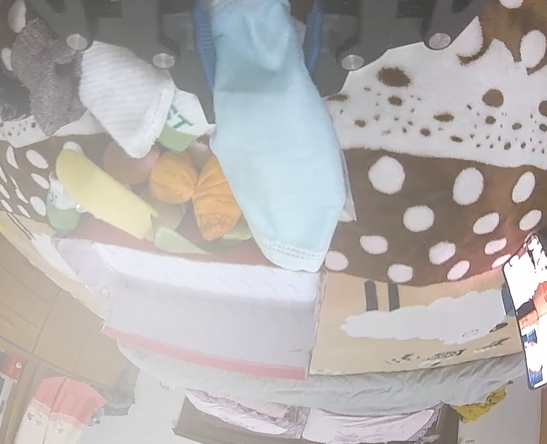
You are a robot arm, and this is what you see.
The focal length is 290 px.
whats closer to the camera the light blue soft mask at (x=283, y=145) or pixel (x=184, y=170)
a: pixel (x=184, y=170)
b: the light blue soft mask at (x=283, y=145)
b
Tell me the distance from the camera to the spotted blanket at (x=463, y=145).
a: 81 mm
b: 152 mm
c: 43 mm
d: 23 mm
b
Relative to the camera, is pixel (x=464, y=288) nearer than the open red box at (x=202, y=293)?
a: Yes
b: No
a
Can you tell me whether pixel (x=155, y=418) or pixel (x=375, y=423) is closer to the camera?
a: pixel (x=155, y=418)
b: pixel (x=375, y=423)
b
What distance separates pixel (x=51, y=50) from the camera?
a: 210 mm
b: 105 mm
b
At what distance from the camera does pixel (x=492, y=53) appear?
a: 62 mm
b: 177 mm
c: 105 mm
c
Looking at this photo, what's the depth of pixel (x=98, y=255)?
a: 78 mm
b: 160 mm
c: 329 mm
c
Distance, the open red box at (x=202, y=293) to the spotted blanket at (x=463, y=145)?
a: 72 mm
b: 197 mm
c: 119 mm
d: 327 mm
d
